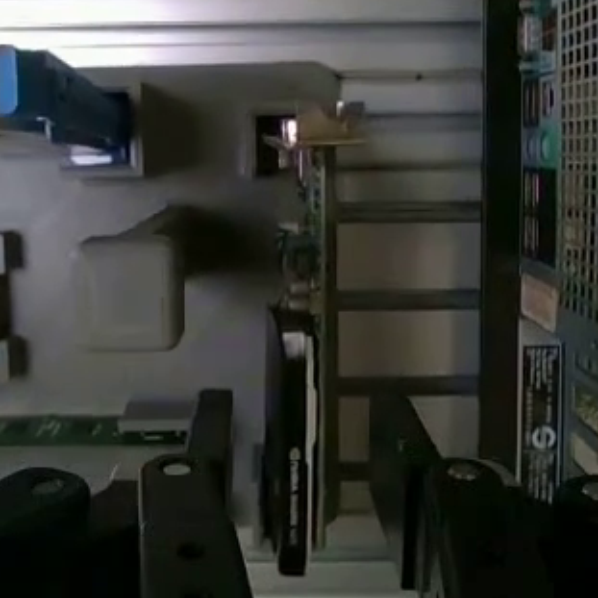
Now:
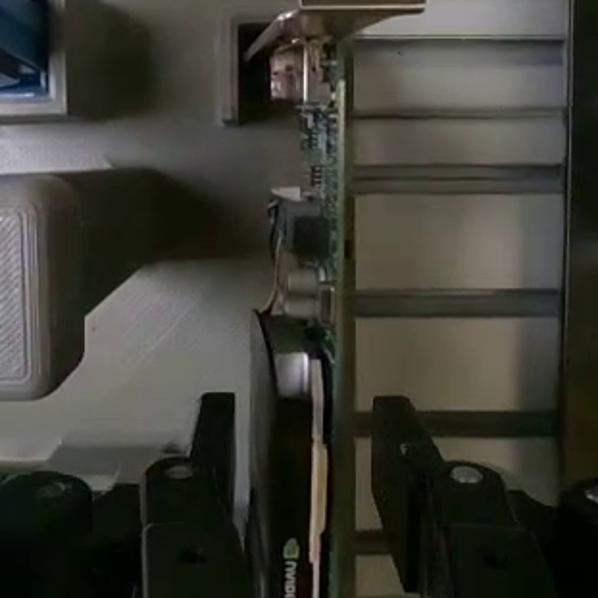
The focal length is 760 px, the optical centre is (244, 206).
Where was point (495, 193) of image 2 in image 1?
[436, 221]
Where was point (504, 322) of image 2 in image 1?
[443, 312]
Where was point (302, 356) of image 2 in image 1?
[301, 334]
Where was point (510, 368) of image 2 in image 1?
[448, 345]
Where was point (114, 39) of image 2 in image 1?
[167, 116]
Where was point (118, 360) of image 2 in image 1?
hidden
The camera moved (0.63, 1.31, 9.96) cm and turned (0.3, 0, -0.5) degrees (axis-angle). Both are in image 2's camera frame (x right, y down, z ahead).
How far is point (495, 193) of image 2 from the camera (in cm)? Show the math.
Same point in image 1: (436, 221)
Lens distortion: small
With the camera's turn undone = (436, 221) rotated by (-0.3, 0, 0.5) degrees = (436, 227)
Shift in x = 436 - 495 = -59 px
Pixels from centre = 436 - 244 = 192 px
Depth = (focal length * move right - pixels from centre * move ahead) / shift = (760 * 0.63 - 192 * 9.96) / (-59) = (478.8 - 1912.32) / (-59) = -1433.52 / (-59) = 24.3 cm
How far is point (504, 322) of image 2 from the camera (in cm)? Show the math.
Same point in image 1: (443, 312)
Lens distortion: small
With the camera's turn undone = (443, 312) rotated by (-0.3, 0, 0.5) degrees = (442, 318)
Shift in x = 442 - 504 = -62 px
Pixels from centre = 442 - 244 = 198 px
Depth = (focal length * move right - pixels from centre * move ahead) / shift = (760 * 0.63 - 198 * 9.96) / (-62) = (478.8 - 1972.08) / (-62) = -1493.28 / (-62) = 24.1 cm
